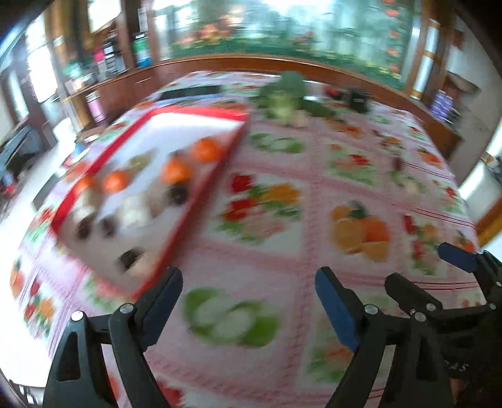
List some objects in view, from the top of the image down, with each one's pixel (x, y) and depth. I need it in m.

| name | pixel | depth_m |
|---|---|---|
| red and white tray | [163, 131] | 0.301 |
| orange fruit | [206, 149] | 0.232 |
| orange fruit | [176, 170] | 0.208 |
| orange fruit | [118, 180] | 0.209 |
| orange fruit | [339, 212] | 0.211 |
| orange fruit | [376, 229] | 0.198 |
| orange fruit | [348, 234] | 0.195 |
| orange fruit | [378, 251] | 0.182 |

